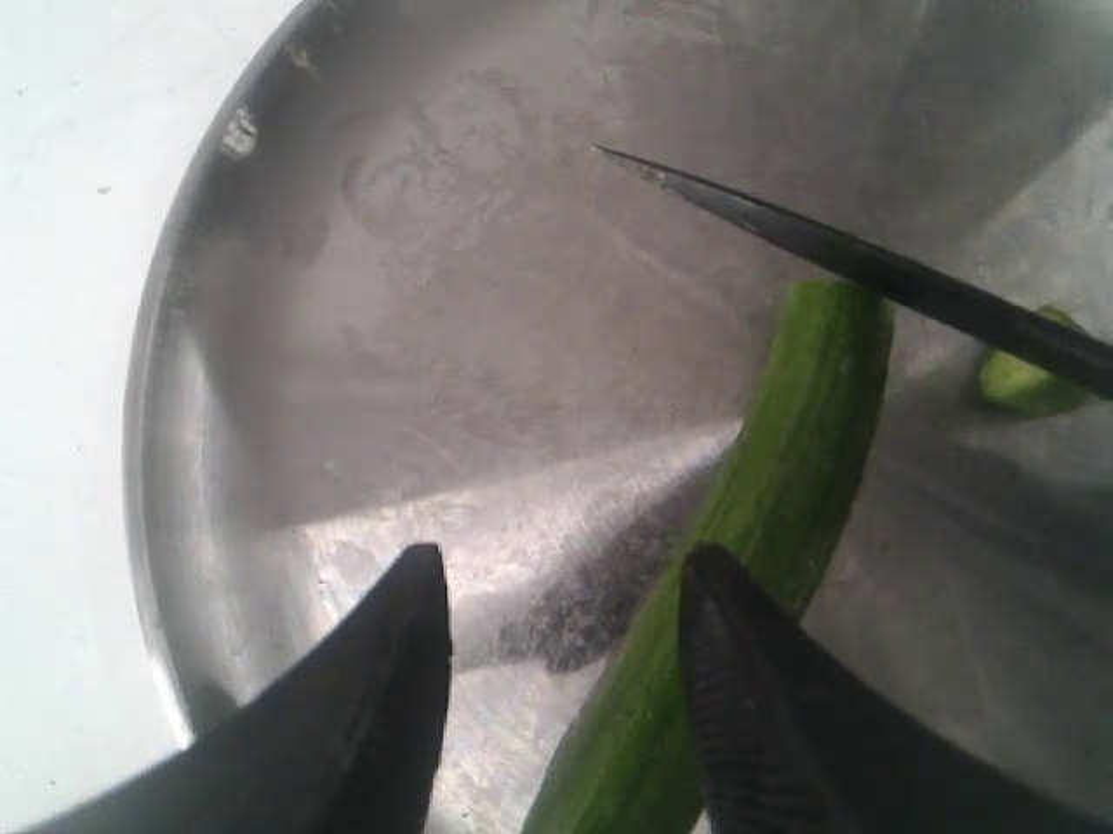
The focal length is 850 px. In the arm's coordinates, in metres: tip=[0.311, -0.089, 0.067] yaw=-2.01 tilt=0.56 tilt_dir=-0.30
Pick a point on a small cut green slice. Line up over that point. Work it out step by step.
Small cut green slice: at (1028, 381)
Spot straight below the gripper: (583, 588)
Offset right in the picture ≈ 0.081 m
Offset up in the picture ≈ 0.038 m
Picture right, in the arm's axes = (cos(yaw), sin(yaw)) = (cos(-2.01), sin(-2.01)) = (-0.425, -0.905)
Picture up, in the arm's axes = (-sin(yaw), cos(yaw)) = (0.905, -0.425)
Move = offset right × picture right + offset up × picture up = 0.081 × (-0.425, -0.905) + 0.038 × (0.905, -0.425) = (0.000, -0.089) m
Goal = tip + move = (0.311, -0.089) + (0.000, -0.089) = (0.311, -0.178) m
Distance to move = √(0.000² + (-0.089)²) = 0.089 m
Lined up before the move (within 0.02 m)? 0.089 ≥ 0.02, so no
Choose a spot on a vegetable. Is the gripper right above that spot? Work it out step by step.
Vegetable: at (781, 471)
Spot straight below the gripper: (583, 588)
Offset right in the picture ≈ 0.035 m
Offset up in the picture ≈ 0.021 m
Picture right, in the arm's axes = (cos(yaw), sin(yaw)) = (cos(-2.01), sin(-2.01)) = (-0.425, -0.905)
Picture up, in the arm's axes = (-sin(yaw), cos(yaw)) = (0.905, -0.425)
Move = offset right × picture right + offset up × picture up = 0.035 × (-0.425, -0.905) + 0.021 × (0.905, -0.425) = (0.004, -0.041) m
Goal = tip + move = (0.311, -0.089) + (0.004, -0.041) = (0.315, -0.130) m
Distance to move = √(0.004² + (-0.041)²) = 0.041 m
Lined up (within 0.02 m)? 0.041 ≥ 0.02, so no
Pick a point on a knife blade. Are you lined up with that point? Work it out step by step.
Knife blade: at (837, 258)
Spot straight below the gripper: (583, 588)
Offset right in the picture ≈ 0.052 m
Offset up in the picture ≈ 0.066 m
Picture right, in the arm's axes = (cos(yaw), sin(yaw)) = (cos(-2.01), sin(-2.01)) = (-0.425, -0.905)
Picture up, in the arm's axes = (-sin(yaw), cos(yaw)) = (0.905, -0.425)
Move = offset right × picture right + offset up × picture up = 0.052 × (-0.425, -0.905) + 0.066 × (0.905, -0.425) = (0.038, -0.075) m
Goal = tip + move = (0.311, -0.089) + (0.038, -0.075) = (0.349, -0.164) m
Distance to move = √(0.038² + (-0.075)²) = 0.084 m
Lined up (within 0.02 m)? 0.084 ≥ 0.02, so no
